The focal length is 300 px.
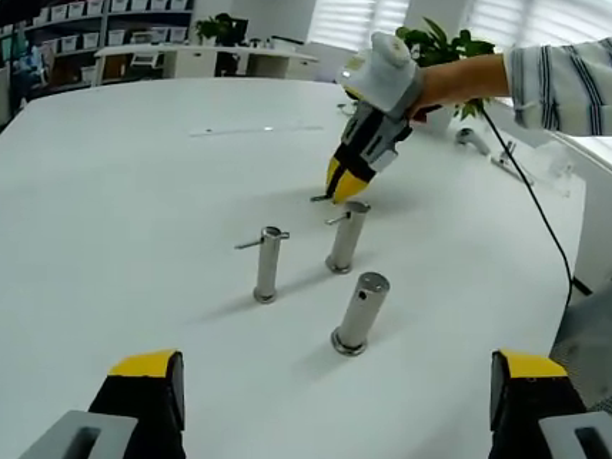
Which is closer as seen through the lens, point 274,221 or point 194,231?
point 194,231

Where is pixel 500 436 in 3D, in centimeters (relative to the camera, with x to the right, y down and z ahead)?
(5.9, 6.7, 6.4)

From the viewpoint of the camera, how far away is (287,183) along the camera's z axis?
0.40 metres

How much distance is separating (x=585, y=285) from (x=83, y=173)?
2.86m

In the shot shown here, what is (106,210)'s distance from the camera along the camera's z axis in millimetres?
280

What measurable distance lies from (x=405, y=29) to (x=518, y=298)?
0.85 metres

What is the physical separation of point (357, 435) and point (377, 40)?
31.7cm

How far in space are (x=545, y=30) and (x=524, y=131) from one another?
3.018 ft

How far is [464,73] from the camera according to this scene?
26.1cm

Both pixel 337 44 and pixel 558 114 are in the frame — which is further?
pixel 337 44

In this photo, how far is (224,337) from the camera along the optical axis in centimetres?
19.8

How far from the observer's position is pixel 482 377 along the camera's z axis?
194mm

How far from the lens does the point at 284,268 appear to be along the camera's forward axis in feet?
0.87

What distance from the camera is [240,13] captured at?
4247mm

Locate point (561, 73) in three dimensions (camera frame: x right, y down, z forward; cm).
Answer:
(25.3, -15.9, 19.2)

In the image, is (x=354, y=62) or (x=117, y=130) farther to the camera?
(x=117, y=130)

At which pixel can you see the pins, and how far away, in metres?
[360, 312], 0.181 metres

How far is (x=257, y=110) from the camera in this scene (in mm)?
672
